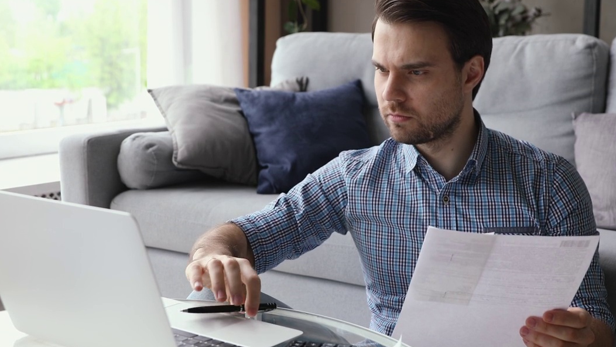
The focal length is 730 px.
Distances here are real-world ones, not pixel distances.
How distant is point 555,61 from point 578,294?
43.0 inches

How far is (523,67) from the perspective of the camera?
83.9 inches

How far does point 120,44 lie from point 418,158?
2.69m

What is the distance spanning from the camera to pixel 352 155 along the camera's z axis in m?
1.40

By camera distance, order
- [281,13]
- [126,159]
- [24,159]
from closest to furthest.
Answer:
[126,159] < [24,159] < [281,13]

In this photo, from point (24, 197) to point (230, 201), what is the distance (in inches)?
53.1

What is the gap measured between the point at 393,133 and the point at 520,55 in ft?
3.47

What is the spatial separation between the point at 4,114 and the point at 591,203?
2654 millimetres

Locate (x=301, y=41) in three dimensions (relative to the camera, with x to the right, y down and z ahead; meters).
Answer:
(-0.02, -0.47, 2.62)

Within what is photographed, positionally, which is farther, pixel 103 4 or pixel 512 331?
pixel 103 4

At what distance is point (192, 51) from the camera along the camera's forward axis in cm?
372

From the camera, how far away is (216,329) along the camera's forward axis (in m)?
0.92

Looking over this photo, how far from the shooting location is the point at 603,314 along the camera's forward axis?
1.16m

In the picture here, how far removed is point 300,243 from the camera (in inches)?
53.6

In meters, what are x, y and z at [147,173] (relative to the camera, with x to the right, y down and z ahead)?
(-0.48, 0.00, 2.22)

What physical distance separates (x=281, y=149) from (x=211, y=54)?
1.60 meters

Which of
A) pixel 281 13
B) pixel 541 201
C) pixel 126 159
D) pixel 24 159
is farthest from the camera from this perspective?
pixel 281 13

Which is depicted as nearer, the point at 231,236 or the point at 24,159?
the point at 231,236

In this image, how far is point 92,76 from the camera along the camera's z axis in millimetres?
3525

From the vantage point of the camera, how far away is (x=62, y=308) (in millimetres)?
819

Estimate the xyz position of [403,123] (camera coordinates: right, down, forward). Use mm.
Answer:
(162, -85, 1242)

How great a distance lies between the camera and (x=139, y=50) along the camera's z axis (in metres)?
3.77
